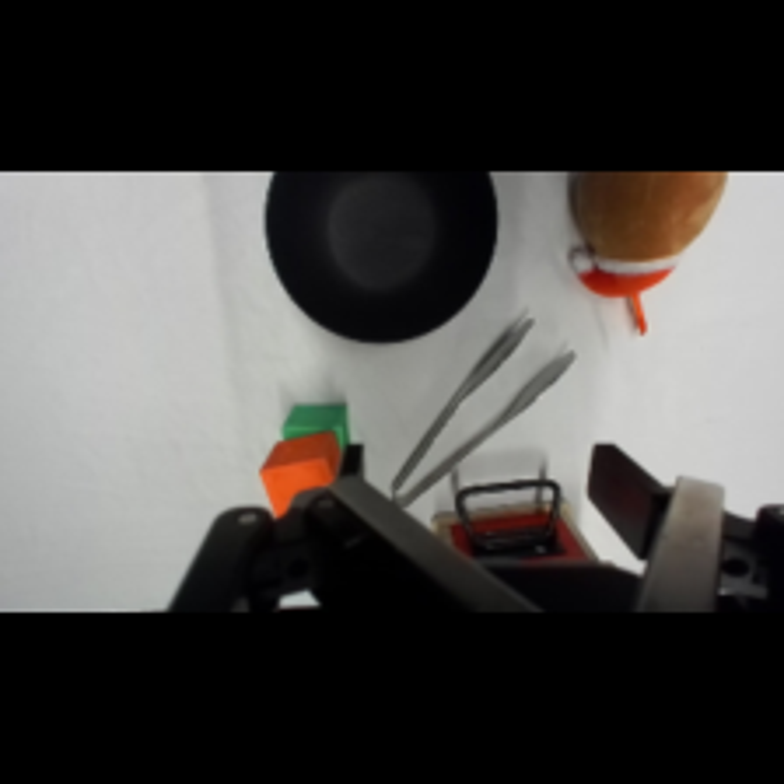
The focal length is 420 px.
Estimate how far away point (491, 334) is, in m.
0.399
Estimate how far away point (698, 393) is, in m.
0.421
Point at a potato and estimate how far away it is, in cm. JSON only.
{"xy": [645, 215], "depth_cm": 30.1}
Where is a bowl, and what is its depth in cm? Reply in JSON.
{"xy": [383, 250], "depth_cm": 37.4}
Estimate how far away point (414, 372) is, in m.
0.412
